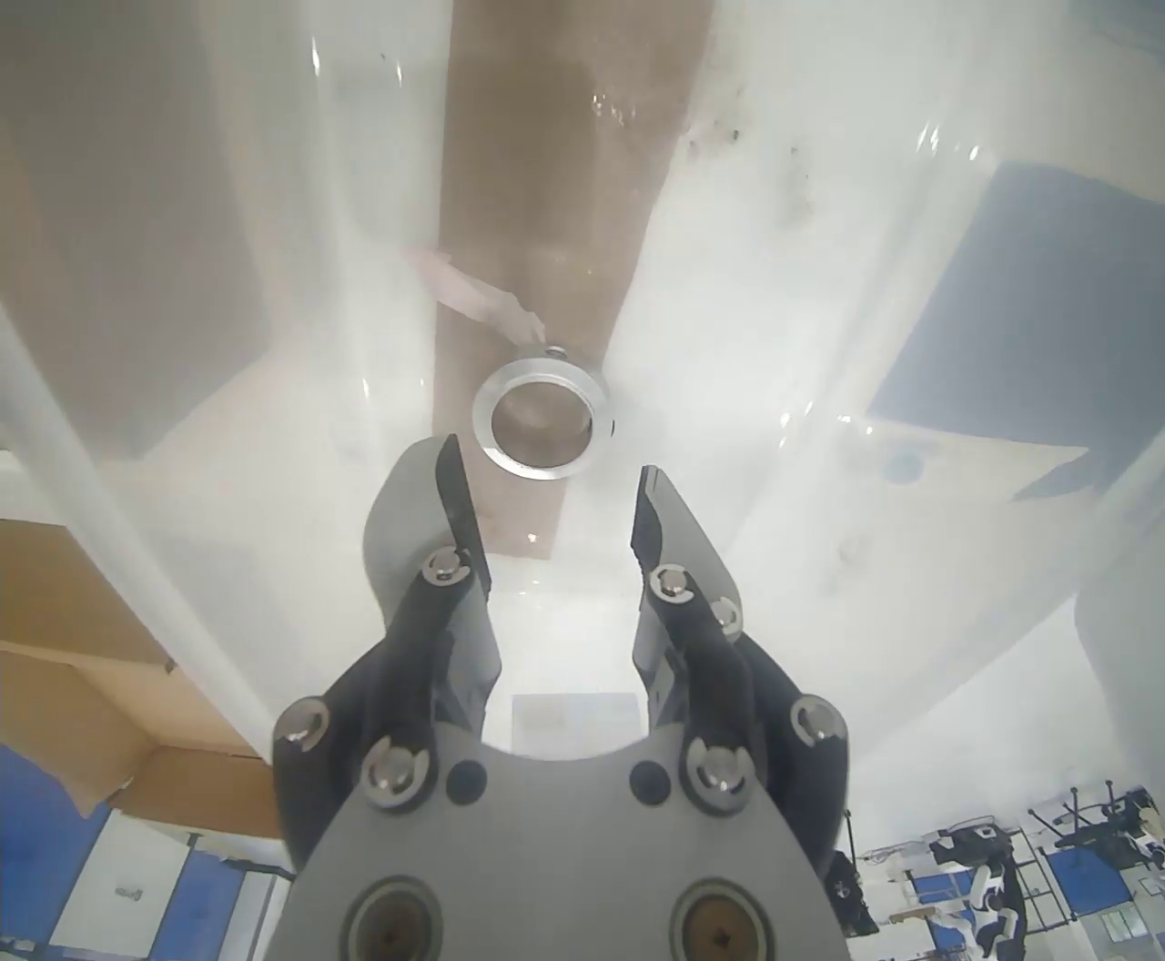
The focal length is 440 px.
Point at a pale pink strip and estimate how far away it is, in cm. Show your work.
Location: (474, 298)
Edge pixels: (409, 259), (546, 340)
Apparent span = √((546 - 409)² + (340 - 259)²) = 159 px
Real span ≈ 5.0 cm
Depth = focal length · real span / apparent span = 440 · 5.0 / 159 = 13.8 cm
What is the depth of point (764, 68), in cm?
10.5
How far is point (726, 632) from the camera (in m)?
0.084
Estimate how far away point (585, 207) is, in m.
0.126
